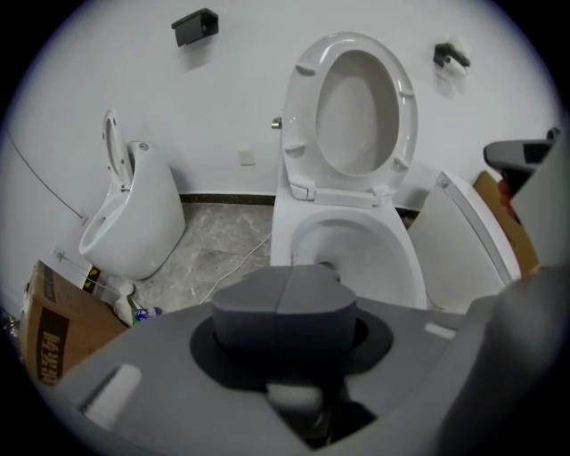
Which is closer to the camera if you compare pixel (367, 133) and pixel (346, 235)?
pixel (367, 133)
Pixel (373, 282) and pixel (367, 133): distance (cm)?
41.7 cm
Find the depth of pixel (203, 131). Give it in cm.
57.5 cm
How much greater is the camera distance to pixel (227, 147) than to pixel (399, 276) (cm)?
38.9 cm
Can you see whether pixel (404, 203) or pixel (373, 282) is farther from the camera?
pixel (404, 203)
